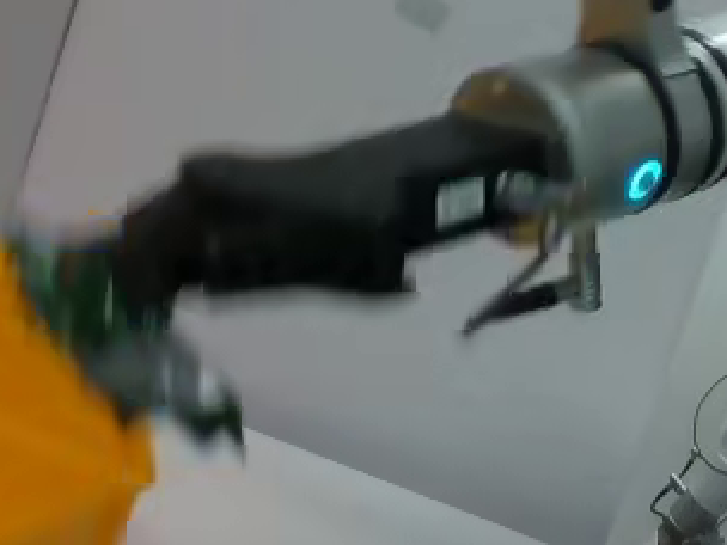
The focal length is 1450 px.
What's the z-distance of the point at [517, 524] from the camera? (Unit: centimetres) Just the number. 85.6
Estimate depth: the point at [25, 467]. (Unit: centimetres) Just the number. 55.7
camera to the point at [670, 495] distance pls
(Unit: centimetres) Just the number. 212.0
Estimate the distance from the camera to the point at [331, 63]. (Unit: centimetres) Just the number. 84.5
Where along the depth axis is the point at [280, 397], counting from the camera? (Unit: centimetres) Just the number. 87.6
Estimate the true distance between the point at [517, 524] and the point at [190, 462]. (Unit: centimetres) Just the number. 20.4
